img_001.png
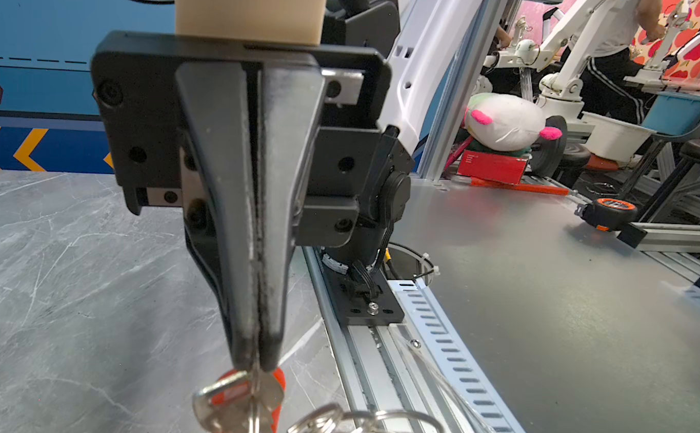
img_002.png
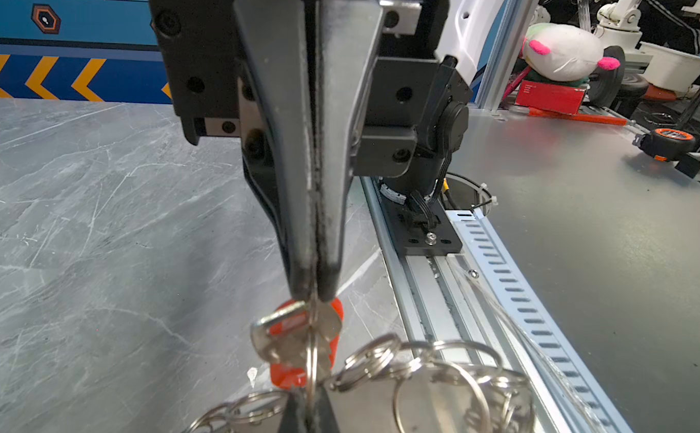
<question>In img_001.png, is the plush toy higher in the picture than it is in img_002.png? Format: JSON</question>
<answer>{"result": "no"}</answer>
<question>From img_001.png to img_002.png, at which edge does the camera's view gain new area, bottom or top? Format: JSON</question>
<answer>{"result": "bottom"}</answer>
